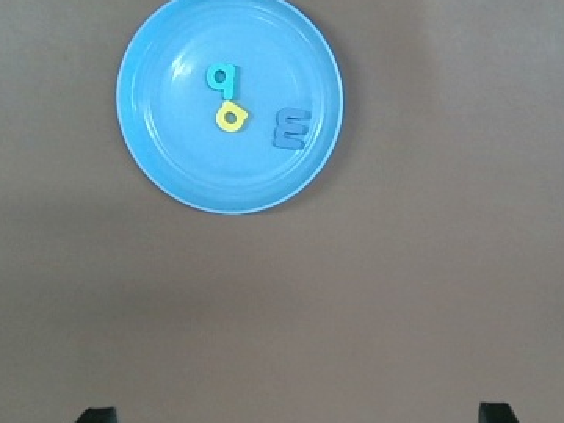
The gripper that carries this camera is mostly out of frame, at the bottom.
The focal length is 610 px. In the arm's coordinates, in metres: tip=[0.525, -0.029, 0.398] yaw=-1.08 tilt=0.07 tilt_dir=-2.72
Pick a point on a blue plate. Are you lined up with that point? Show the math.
Blue plate: pixel (229, 90)
Going straight down, the gripper lands at: (331, 187)
Gap right in the picture ≈ -0.089 m
Gap up in the picture ≈ 0.091 m
Picture right, in the arm's axes = (cos(yaw), sin(yaw)) = (cos(-1.08), sin(-1.08)) = (0.471, -0.882)
Picture up, in the arm's axes = (-sin(yaw), cos(yaw)) = (0.882, 0.471)
Move = gap right × picture right + gap up × picture up = -0.089 × (0.471, -0.882) + 0.091 × (0.882, 0.471) = (0.038, 0.121) m
Target = tip + move = (0.525, -0.029) + (0.038, 0.121) = (0.563, 0.092) m
Length of the move = √(0.038² + 0.121²) = 0.127 m
Lined up (within 0.02 m)? 0.127 ≥ 0.02, so no
